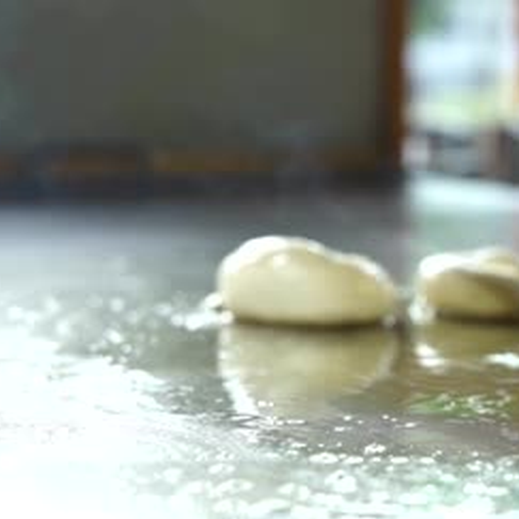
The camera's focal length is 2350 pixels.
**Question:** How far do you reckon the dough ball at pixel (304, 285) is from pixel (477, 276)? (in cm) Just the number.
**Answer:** 7.8

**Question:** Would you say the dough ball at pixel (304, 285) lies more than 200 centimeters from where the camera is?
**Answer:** no

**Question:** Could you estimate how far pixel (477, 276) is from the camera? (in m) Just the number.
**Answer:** 1.050

